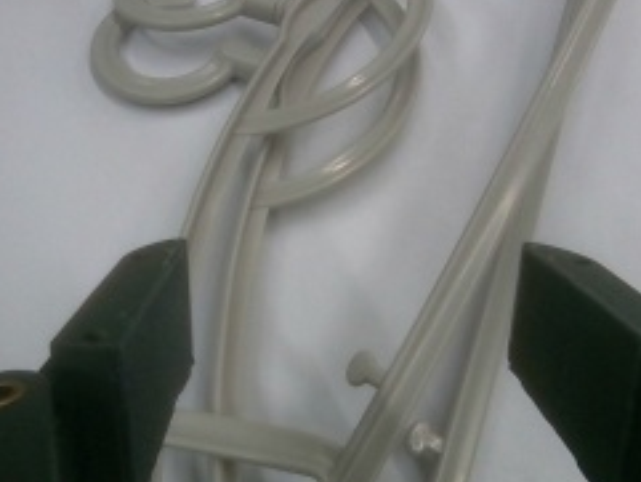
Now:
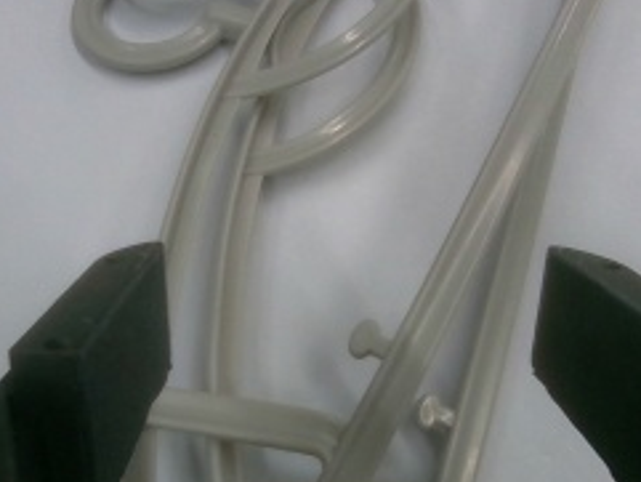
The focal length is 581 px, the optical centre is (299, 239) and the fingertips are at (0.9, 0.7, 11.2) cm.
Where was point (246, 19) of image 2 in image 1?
[256, 60]
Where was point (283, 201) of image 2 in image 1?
[286, 234]
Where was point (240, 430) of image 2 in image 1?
[242, 450]
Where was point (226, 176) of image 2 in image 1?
[235, 207]
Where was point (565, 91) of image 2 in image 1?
[554, 139]
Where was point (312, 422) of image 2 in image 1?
[310, 444]
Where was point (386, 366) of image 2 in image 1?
[384, 389]
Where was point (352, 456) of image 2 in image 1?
[348, 475]
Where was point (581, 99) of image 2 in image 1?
[569, 145]
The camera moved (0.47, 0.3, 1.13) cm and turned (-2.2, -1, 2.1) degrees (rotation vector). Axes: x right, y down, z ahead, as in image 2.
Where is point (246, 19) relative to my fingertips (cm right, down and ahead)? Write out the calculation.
Match in image 1: (256, 60)
Lens distortion: small
With the camera's turn undone = (256, 60) rotated by (2.2, 1, -2.1) degrees = (259, 37)
Shift in y = 37 - 19 = 18 px
Pixels from centre = 37 - 239 = -202 px
Depth = (focal length · move down - pixels from centre · move ahead) / shift = (581 · 0.3 - (-202) · 1.13) / 18 = (174.3 - (-228.26)) / 18 = 402.56 / 18 = 22.4 cm
Right of the camera = (x - centre x) · depth / focal length = (246 - 299) · 22.4 / 581 = -2.0 cm
Down from the camera = (y - centre y) · depth / focal length = (19 - 239) · 22.4 / 581 = -8.5 cm
Offset = (right, down, depth) - fingertips = (-2.0, -8.5, 22.4) - (0.9, 0.7, 11.2) = (-2.9, -9.2, 11.2) cm
Between the fingers? no
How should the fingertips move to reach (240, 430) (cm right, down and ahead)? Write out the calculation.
Match in image 1: (242, 450)
Lens distortion: small
With the camera's turn undone = (242, 450) rotated by (2.2, 1, -2.1) degrees = (260, 427)
Shift in x = 260 - 240 = 20 px
Pixels from centre = 260 - 299 = -39 px
Depth = (focal length · move right - pixels from centre · move ahead) / shift = (581 · 0.47 - (-39) · 1.13) / 20 = (273.07 - (-44.07)) / 20 = 317.14 / 20 = 15.9 cm
Right of the camera = (x - centre x) · depth / focal length = (240 - 299) · 15.9 / 581 = -1.6 cm
Down from the camera = (y - centre y) · depth / focal length = (430 - 239) · 15.9 / 581 = 5.2 cm
Offset = (right, down, depth) - fingertips = (-1.6, 5.2, 15.9) - (0.9, 0.7, 11.2) = (-2.5, 4.5, 4.7) cm
Between the fingers? no
